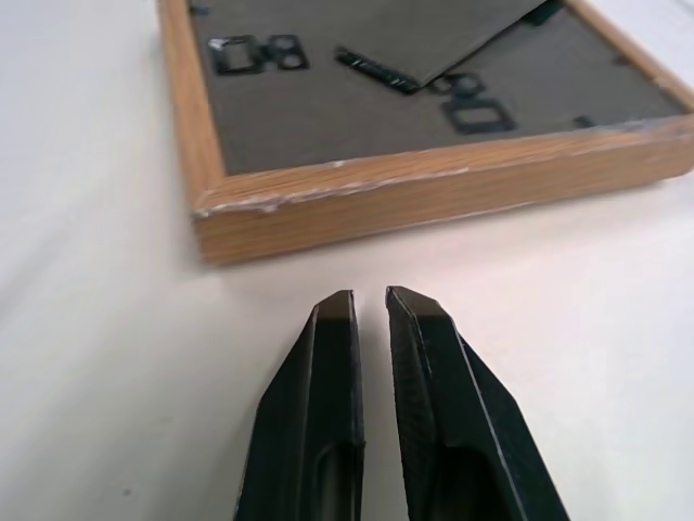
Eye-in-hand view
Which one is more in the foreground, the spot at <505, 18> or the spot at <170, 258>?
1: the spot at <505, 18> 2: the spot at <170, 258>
2
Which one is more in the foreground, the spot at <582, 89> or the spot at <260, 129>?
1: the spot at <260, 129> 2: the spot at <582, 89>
1
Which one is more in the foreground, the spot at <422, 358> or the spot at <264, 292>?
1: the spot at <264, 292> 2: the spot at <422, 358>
2
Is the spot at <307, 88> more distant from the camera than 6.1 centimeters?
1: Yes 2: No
1
